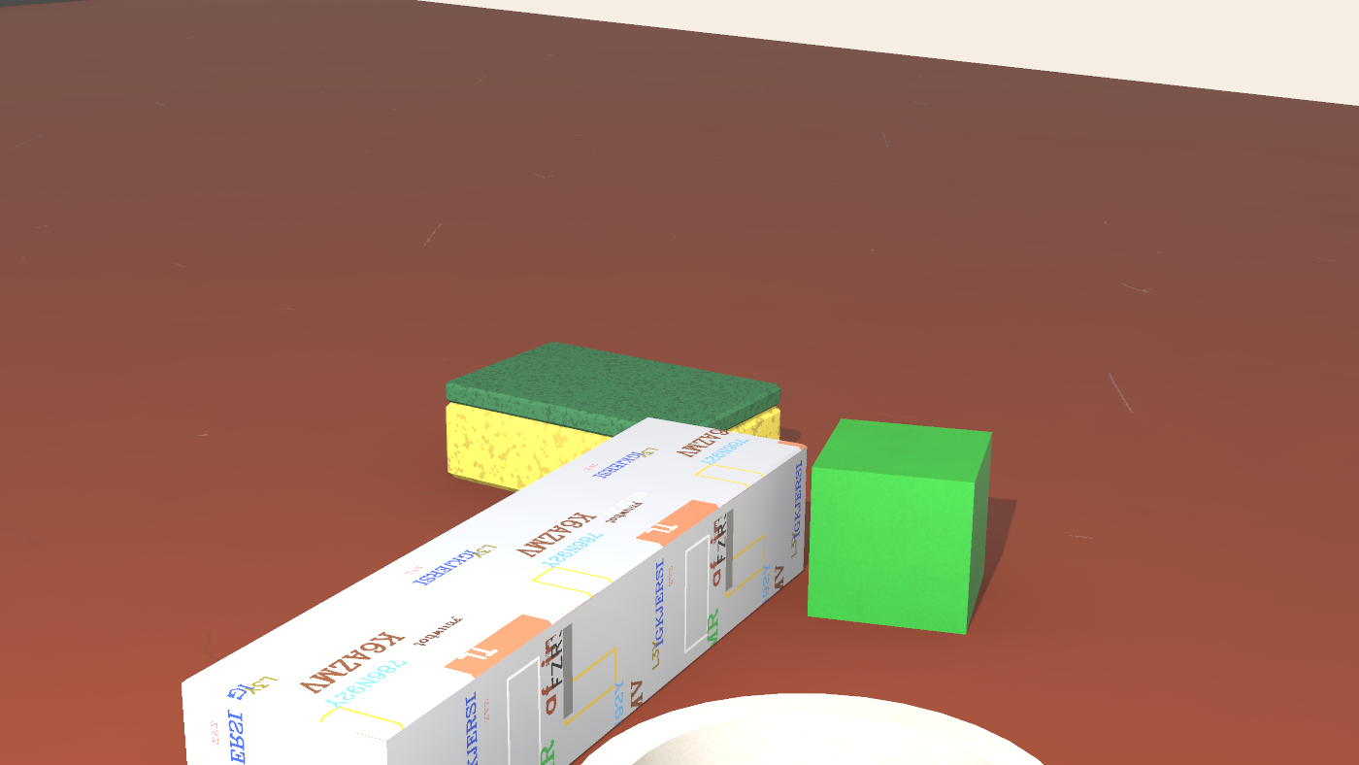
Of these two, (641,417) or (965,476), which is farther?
(641,417)

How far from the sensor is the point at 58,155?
1.080 meters

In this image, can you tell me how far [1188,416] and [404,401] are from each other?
265 millimetres

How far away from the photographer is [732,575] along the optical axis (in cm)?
46.5

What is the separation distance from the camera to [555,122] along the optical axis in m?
1.205

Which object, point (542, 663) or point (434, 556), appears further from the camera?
point (434, 556)

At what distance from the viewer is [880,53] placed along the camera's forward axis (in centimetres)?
154.7

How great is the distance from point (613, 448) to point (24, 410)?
0.812ft

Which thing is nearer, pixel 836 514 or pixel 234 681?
pixel 234 681

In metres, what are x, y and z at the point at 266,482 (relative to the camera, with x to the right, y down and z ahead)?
(-0.124, 0.030, 0.570)

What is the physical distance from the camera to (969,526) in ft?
1.513

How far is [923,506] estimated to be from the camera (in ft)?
1.518

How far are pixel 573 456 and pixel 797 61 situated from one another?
0.998 m

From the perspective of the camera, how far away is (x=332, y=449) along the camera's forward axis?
599 millimetres

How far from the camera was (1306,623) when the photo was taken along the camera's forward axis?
0.477 meters

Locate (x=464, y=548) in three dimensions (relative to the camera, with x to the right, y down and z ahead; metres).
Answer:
(-0.048, 0.037, 0.424)

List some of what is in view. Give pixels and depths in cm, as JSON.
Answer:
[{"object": "box", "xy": [522, 615], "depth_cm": 39.0}]

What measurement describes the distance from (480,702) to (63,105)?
0.993m
